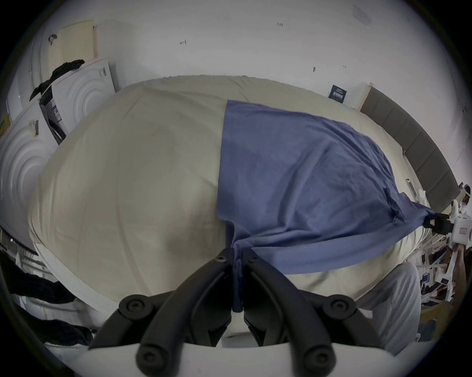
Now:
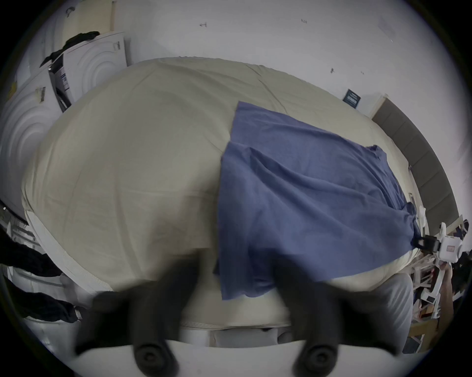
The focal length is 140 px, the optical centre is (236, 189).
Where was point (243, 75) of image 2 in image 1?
[226, 91]
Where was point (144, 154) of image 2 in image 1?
[140, 190]
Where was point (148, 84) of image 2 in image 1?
[135, 114]
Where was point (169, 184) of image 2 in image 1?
[165, 217]
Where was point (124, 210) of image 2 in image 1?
[130, 243]
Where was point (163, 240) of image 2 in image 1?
[166, 266]
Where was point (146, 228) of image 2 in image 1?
[150, 257]
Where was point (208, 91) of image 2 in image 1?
[192, 116]
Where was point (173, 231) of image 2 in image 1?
[172, 257]
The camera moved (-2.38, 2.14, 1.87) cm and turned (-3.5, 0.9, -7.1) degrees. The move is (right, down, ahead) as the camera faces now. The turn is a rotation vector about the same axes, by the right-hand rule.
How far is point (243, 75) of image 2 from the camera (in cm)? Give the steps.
In image 1: (226, 91)
Lens distortion: too large to triangulate
Estimated depth ~ 41.0 cm
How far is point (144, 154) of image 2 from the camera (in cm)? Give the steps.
In image 1: (140, 190)
Lens distortion: too large to triangulate
Estimated depth ~ 16.9 cm
